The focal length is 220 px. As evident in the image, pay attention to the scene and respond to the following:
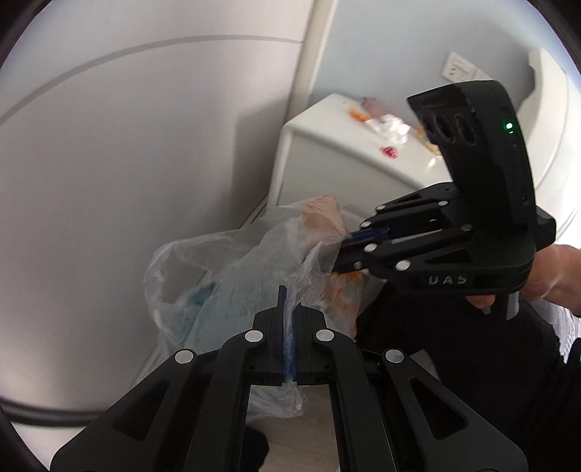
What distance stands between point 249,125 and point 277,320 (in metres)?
0.460

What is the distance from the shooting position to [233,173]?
487 mm

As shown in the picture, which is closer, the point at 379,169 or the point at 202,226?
the point at 379,169

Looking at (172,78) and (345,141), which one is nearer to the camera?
(172,78)

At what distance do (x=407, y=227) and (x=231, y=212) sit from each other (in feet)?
1.640

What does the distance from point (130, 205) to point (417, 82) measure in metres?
0.686

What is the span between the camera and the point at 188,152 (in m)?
0.313

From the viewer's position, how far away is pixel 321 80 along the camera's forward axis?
0.520 metres

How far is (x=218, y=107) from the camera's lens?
1.039ft

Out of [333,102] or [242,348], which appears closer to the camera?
[242,348]

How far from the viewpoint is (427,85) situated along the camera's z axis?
40.4 cm

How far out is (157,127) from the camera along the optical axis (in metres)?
0.228

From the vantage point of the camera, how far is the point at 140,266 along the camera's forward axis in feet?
1.060

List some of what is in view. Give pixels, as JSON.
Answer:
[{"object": "wall socket", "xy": [459, 71]}, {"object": "clear plastic bag", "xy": [232, 269]}]

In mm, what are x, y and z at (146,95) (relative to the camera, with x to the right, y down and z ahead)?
(-165, -163, 181)

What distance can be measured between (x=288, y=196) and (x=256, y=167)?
203 millimetres

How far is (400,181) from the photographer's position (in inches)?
12.57

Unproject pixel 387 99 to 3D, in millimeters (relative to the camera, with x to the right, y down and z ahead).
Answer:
(272, -375, 487)
